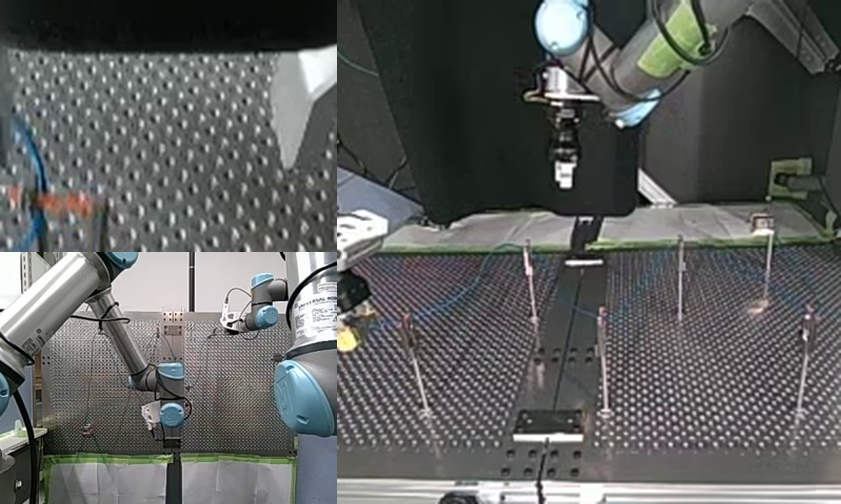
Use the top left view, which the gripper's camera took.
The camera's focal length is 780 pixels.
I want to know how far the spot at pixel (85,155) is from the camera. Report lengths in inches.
21.1 in
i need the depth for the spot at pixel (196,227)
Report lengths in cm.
50.1 cm
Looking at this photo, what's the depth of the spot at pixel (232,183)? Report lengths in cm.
52.9 cm
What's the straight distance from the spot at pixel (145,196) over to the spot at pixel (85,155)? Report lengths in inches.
2.1 in
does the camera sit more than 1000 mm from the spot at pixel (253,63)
no
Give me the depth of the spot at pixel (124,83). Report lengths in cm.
59.8 cm
